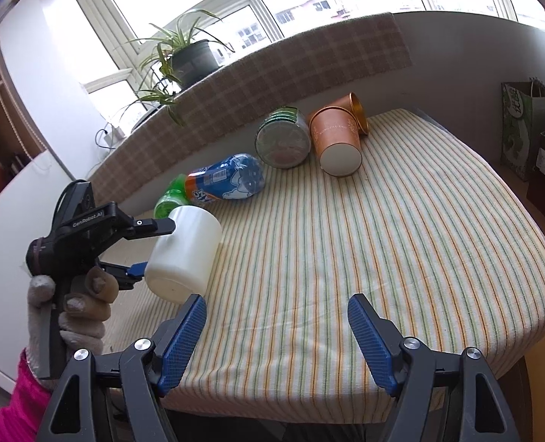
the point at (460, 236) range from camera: 5.8 inches.
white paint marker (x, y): Not visible.
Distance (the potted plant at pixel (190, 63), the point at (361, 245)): 22.8 inches.
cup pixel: (185, 252)
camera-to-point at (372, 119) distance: 14.1 inches.
